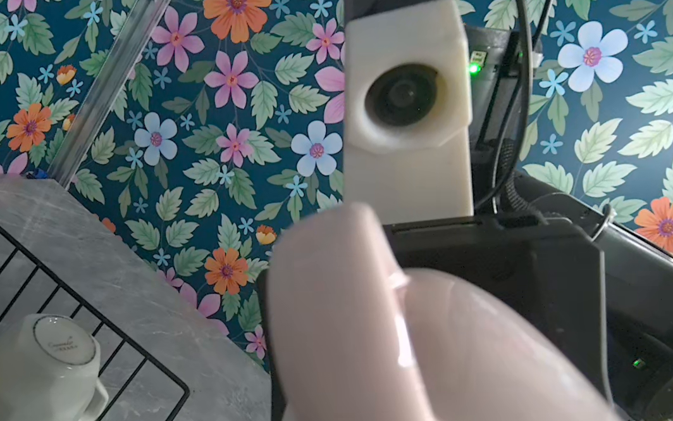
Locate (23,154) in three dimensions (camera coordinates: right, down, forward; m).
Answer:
(-0.540, -0.091, 0.677)

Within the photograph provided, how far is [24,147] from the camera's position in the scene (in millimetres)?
677

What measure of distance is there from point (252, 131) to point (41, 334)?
56.0 cm

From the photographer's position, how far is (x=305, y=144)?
77.4cm

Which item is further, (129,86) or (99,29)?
(129,86)

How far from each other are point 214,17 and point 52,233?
1.463ft

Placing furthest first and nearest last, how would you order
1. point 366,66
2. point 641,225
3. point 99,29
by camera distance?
1. point 641,225
2. point 99,29
3. point 366,66

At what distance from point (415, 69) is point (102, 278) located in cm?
63.3

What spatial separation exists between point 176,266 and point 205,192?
6.07 inches

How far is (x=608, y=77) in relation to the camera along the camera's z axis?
0.735m

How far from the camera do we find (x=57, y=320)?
0.287m

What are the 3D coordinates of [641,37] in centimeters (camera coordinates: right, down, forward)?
(43.6, -22.8, 72.9)

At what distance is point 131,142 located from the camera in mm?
799

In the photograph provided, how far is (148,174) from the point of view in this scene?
0.801 meters

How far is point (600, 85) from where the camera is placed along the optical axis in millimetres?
737

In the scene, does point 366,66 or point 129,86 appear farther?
point 129,86

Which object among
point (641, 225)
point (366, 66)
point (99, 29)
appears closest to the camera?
point (366, 66)

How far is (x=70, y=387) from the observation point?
257mm

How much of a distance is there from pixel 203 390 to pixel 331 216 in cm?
58.5

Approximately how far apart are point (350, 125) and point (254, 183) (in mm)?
655

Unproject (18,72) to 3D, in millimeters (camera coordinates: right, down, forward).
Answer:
(-468, -190, 590)

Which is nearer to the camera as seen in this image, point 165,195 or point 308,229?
point 308,229

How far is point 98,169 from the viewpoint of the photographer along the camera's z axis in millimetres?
807
